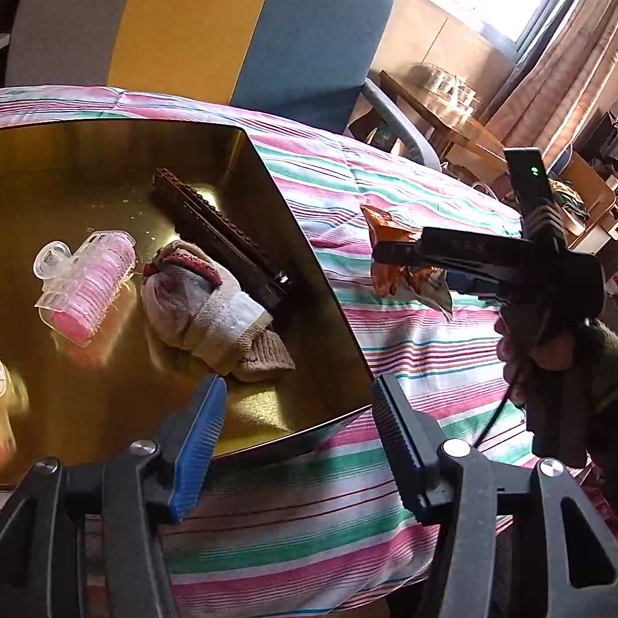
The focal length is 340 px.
<question>Okay, and how long is the rolled sock? Reply in plain English.</question>
<answer>Measured end to end, the rolled sock is approximately 9.3 cm.</answer>
<question>Estimate the real-world distance between the gold tin box @ x=283, y=212 and the bag @ x=390, y=234. Reply in plain English.</question>
<answer>The gold tin box and the bag are 9.4 cm apart.</answer>
<question>Next: the bag or the rolled sock, which is closer to the camera? Reply in plain English.</question>
<answer>Looking at the bag and the rolled sock, the camera sits closer to the rolled sock.</answer>
<question>If I drew a straight line from the dark comb @ x=216, y=230 to the rolled sock @ x=206, y=302, how long would it be? Reply in plain English.</question>
<answer>Straight-line distance, the dark comb to the rolled sock: 8.6 cm.</answer>
